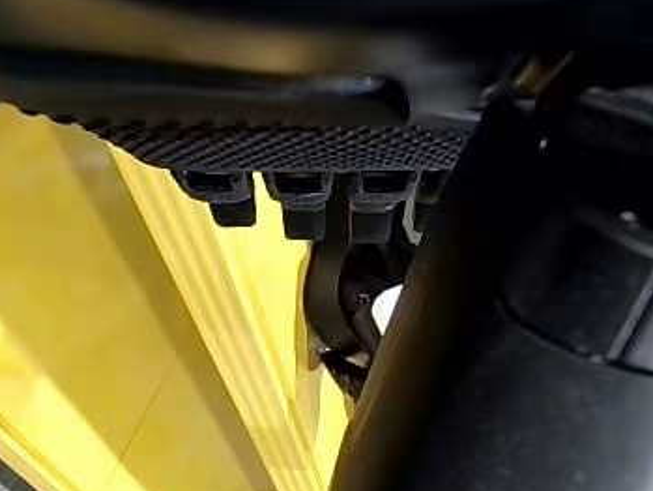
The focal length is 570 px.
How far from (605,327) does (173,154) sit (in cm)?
6.2

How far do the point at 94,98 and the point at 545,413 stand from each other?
6.3cm

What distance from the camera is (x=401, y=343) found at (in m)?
0.073

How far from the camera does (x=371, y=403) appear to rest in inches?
3.10

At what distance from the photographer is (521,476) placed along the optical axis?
0.213ft

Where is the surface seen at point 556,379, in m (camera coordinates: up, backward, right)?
(-0.015, -0.060, 0.025)

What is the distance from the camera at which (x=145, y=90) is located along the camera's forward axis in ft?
0.220

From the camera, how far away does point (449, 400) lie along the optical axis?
0.066 m

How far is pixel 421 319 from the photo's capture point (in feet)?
0.228

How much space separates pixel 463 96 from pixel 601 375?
0.034 meters

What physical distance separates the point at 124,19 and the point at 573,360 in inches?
2.27

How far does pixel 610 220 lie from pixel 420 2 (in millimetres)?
27

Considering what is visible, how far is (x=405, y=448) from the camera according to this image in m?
0.071

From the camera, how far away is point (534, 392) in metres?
0.062

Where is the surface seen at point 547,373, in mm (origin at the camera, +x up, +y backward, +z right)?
(-14, -60, 24)

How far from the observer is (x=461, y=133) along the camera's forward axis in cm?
7.2

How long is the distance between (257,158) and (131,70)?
27 millimetres

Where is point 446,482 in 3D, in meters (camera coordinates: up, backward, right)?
(-0.030, -0.068, 0.015)
